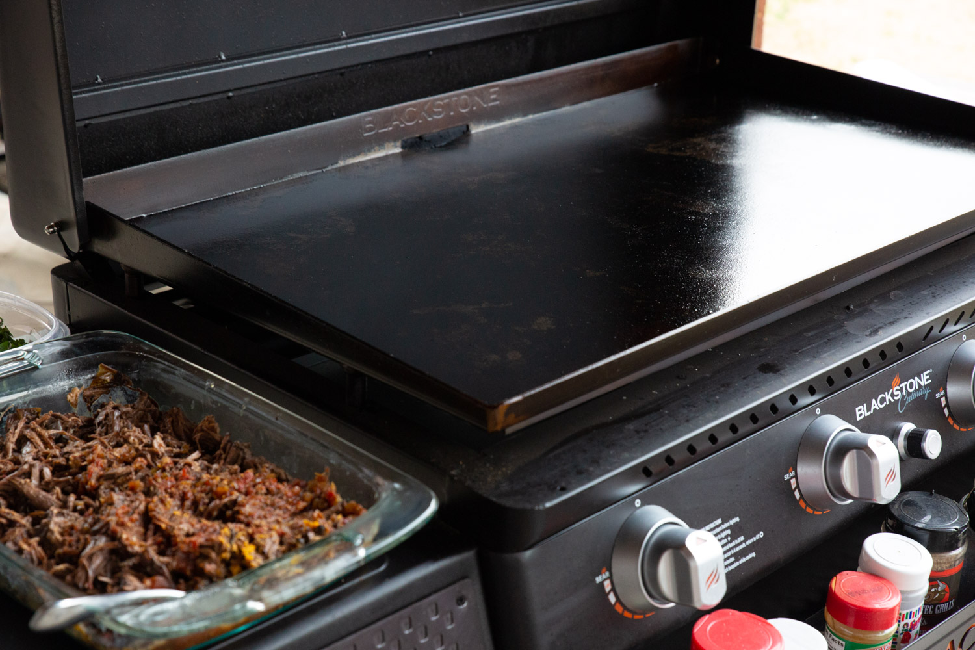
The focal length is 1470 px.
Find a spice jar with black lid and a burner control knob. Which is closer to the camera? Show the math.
Spice jar with black lid: at (938, 541), depth ≈ 112.4 cm
Burner control knob: at (666, 563), depth ≈ 94.0 cm
Depths: 94.0 < 112.4
Closer: burner control knob
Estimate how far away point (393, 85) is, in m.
1.391
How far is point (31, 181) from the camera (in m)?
1.170
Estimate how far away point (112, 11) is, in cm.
118.2
